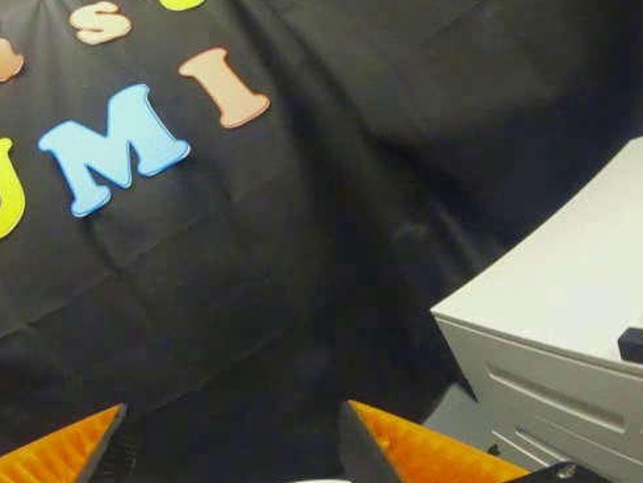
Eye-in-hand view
In the real scene, pixel (105, 125) and the black cloth wall at (125, 317) are separated by 59 cm, point to point.
Measured point to point, pixel (174, 434) and pixel (337, 359) are 46 cm apart.
The black cloth wall at (125, 317) lies at roughly 92 cm from the camera.
The camera's distance to pixel (262, 317) comes out to 102 cm.
Pixel (174, 434) is at a depth of 89 cm.
The distance from the camera to pixel (105, 125) is 102 cm.
Along the camera's viewing axis, pixel (283, 408) is 99 cm out.
The depth of pixel (275, 450) is 96 cm.
